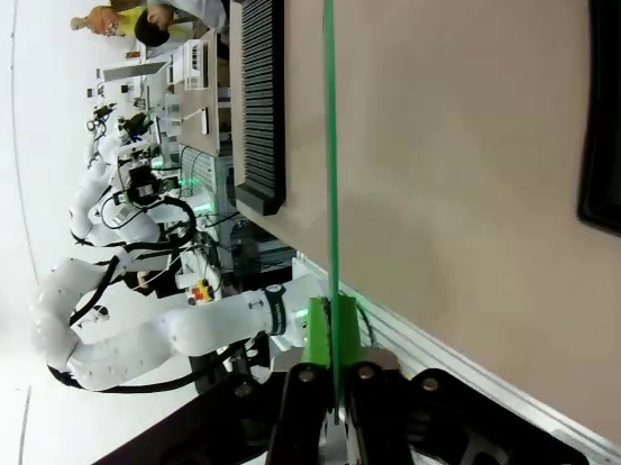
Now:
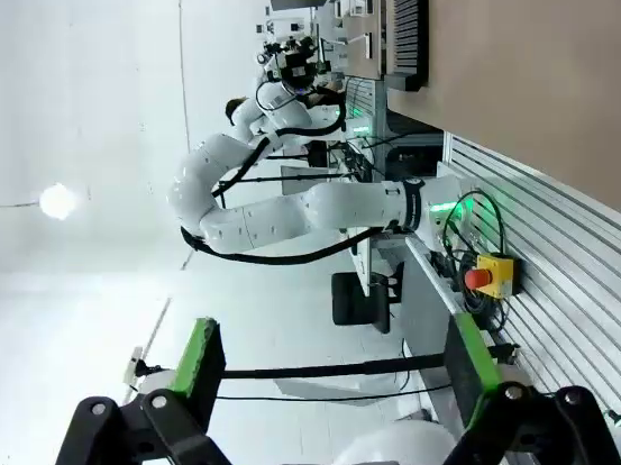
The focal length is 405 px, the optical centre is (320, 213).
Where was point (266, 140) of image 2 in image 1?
[116, 259]
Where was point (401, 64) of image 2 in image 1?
[254, 180]
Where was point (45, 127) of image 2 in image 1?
out of view
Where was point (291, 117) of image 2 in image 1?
[139, 230]
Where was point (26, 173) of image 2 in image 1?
out of view
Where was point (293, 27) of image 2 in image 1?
[123, 88]
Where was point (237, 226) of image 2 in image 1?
[106, 364]
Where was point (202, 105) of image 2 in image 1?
[35, 175]
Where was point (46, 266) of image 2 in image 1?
out of view
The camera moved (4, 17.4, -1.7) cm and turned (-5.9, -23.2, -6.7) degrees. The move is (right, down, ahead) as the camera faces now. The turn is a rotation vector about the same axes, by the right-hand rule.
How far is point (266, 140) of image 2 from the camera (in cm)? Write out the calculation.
Match in image 1: (116, 259)
Lens distortion: too large to triangulate
Depth by eye ≈ 109.5 cm
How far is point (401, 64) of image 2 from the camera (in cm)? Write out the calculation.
Match in image 1: (254, 180)
Lens distortion: too large to triangulate
Depth by eye ≈ 85.1 cm
